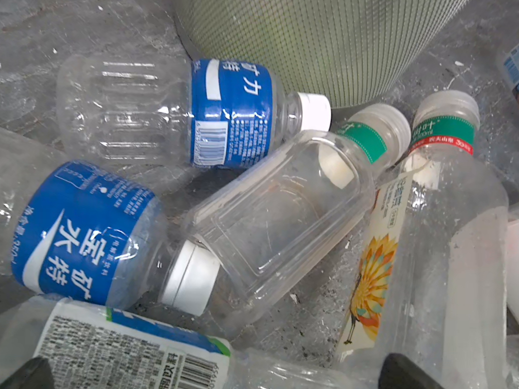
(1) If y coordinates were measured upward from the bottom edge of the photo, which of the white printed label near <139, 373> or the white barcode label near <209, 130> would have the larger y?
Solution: the white barcode label
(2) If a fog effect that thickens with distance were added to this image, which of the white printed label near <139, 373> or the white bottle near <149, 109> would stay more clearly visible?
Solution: the white printed label
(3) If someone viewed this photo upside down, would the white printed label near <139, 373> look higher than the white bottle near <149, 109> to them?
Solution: yes
